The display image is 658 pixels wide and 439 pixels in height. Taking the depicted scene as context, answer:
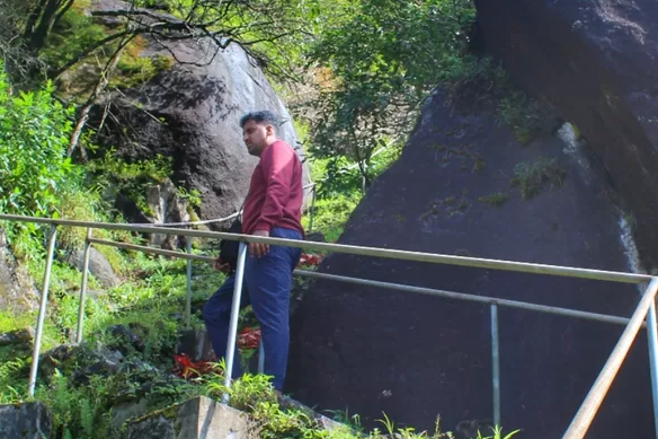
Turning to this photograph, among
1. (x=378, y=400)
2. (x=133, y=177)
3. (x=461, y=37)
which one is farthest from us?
(x=133, y=177)

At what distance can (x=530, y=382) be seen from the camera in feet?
25.7

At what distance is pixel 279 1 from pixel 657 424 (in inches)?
441

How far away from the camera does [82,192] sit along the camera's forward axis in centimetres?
1258

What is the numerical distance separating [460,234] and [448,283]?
41cm

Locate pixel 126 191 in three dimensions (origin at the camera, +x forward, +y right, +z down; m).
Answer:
(13.79, -2.38, -0.33)

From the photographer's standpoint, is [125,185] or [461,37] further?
[125,185]

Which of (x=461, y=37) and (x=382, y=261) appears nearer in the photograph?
(x=382, y=261)

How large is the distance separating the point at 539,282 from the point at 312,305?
1721mm

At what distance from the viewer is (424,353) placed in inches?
324

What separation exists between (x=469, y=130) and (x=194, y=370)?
12.9 ft

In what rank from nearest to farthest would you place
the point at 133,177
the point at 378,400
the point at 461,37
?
the point at 378,400
the point at 461,37
the point at 133,177

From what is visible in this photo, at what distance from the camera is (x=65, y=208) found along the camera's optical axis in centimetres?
1178

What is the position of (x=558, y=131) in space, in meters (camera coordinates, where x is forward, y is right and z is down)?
(9.08, 1.79, -0.69)

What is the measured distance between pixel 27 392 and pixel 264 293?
1491 mm

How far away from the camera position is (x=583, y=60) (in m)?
8.43

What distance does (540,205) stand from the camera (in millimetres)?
8588

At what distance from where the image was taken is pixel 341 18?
1433cm

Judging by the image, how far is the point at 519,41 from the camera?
9372 mm

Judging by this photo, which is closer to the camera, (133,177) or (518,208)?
(518,208)

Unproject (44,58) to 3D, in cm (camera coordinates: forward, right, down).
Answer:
(1450, -349, -197)

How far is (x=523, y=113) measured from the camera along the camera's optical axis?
9.31 metres

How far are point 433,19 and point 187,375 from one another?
5.43 metres
